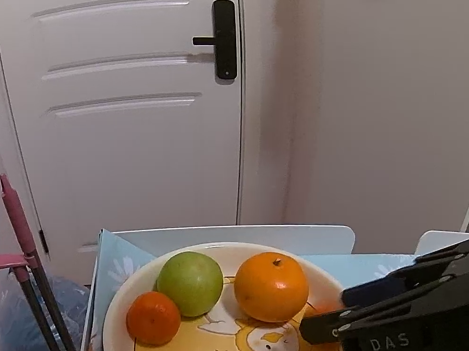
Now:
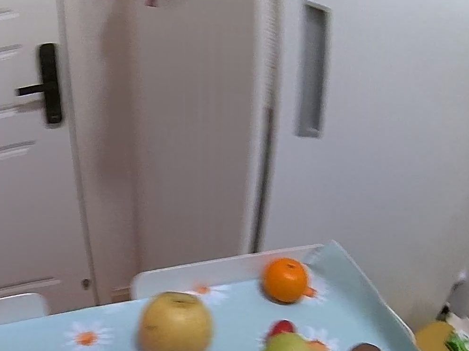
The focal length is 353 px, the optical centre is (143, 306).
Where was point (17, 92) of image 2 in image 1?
[192, 41]
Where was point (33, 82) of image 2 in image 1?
[209, 33]
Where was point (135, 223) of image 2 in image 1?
[285, 194]
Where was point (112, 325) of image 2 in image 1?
hidden
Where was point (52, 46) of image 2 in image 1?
[230, 3]
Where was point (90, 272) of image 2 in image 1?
hidden
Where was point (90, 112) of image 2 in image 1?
[260, 76]
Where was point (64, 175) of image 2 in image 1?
[226, 134]
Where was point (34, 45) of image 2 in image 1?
out of view
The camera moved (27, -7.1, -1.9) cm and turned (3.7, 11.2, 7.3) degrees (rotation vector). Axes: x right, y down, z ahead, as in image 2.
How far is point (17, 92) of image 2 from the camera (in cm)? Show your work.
Match in image 1: (192, 41)
Lens distortion: too large to triangulate
Depth by eye ≈ 89.3 cm
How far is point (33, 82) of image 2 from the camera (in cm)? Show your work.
Match in image 1: (209, 33)
Lens distortion: too large to triangulate
Depth by eye ≈ 91.9 cm
